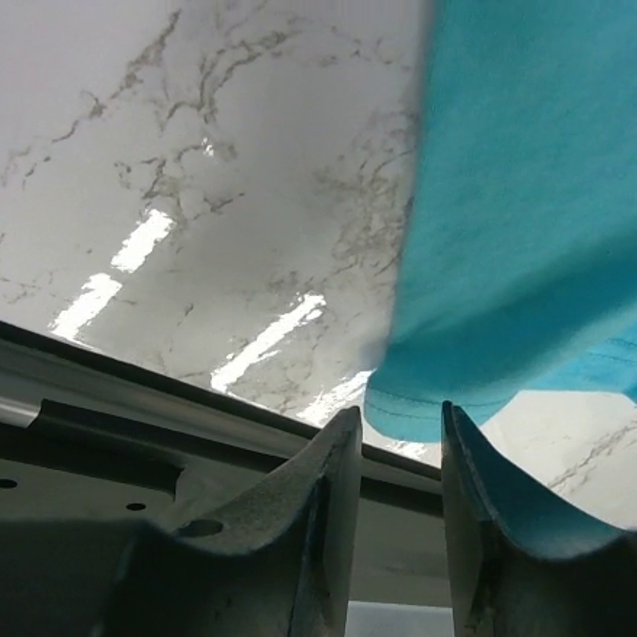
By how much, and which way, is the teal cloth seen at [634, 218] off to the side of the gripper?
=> right by 0.059 m
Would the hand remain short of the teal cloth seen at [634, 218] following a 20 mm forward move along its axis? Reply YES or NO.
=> YES
